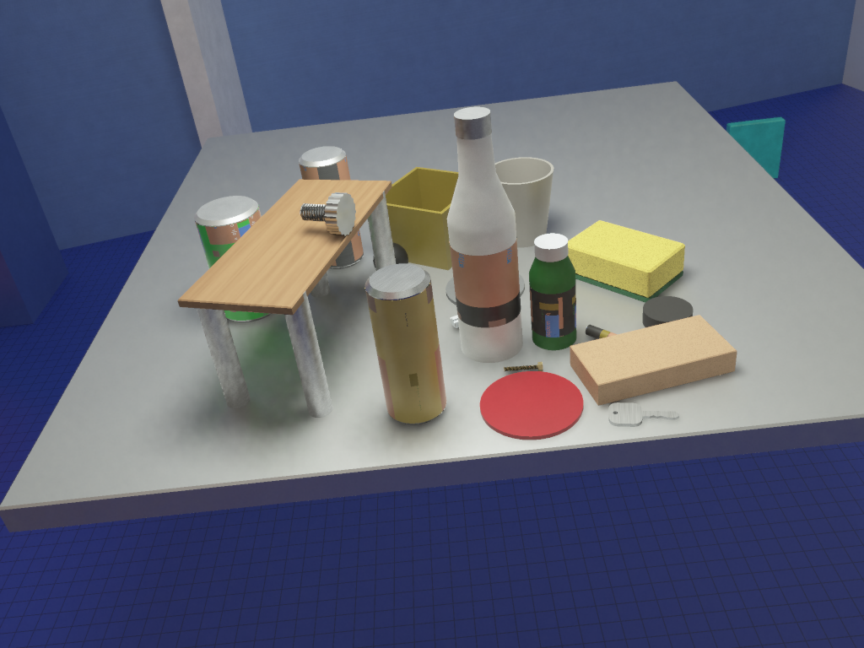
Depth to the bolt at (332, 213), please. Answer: 28.0 inches
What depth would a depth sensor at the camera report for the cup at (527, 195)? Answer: 35.3 inches
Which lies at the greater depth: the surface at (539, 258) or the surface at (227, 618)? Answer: The surface at (227, 618)
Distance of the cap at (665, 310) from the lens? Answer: 30.4 inches
